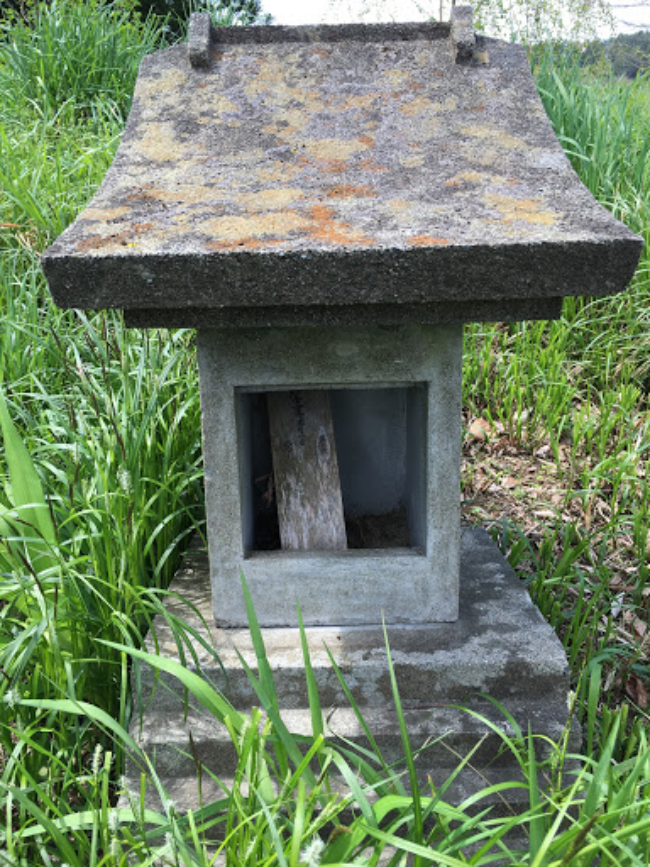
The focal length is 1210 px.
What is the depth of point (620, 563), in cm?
194.1
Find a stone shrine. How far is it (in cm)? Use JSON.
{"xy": [341, 346], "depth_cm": 142.3}
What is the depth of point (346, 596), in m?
1.52
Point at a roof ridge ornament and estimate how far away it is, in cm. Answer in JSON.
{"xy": [462, 34], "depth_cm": 146.5}
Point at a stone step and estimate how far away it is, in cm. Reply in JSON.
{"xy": [346, 727], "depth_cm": 142.7}
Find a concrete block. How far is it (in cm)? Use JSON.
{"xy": [422, 671], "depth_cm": 144.9}
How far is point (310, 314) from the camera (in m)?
1.31
